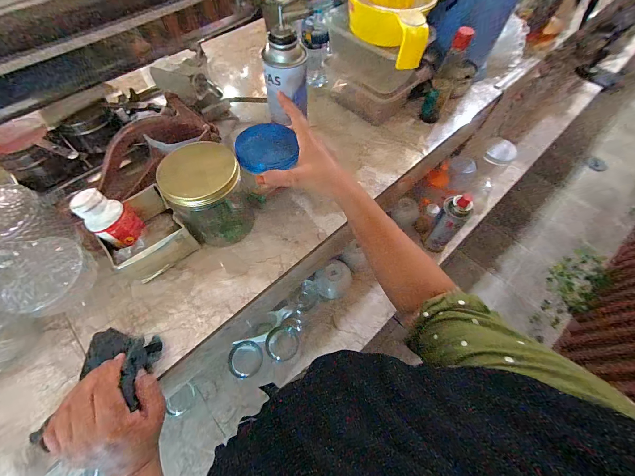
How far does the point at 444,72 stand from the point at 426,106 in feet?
0.21

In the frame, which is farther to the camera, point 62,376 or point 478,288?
point 478,288

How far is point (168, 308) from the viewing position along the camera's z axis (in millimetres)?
379

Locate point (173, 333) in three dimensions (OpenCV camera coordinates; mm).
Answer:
(-186, 123, 363)

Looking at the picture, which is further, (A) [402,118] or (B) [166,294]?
(A) [402,118]

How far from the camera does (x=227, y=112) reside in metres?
0.55

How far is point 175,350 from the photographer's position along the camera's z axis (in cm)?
35.3

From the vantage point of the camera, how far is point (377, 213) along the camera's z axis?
0.39 m

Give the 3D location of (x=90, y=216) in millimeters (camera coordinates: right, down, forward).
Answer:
(-266, -25, 328)

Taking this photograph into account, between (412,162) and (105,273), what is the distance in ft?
1.70

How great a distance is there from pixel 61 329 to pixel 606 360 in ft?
4.59

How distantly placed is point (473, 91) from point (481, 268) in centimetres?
118.5

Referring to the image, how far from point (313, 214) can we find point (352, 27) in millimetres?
310

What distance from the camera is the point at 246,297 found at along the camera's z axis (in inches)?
15.35

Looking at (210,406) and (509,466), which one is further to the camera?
(210,406)

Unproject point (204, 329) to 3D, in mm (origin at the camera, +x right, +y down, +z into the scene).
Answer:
(-148, 120, 368)

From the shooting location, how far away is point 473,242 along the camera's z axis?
1.54 meters

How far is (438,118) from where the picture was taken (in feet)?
1.85

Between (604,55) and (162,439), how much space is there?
206.5 centimetres

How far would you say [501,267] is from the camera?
5.132 ft

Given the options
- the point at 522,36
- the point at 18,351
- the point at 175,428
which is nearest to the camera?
the point at 18,351

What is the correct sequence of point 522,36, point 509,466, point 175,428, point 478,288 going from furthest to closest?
point 478,288 → point 522,36 → point 175,428 → point 509,466

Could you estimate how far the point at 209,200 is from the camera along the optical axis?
1.131 feet
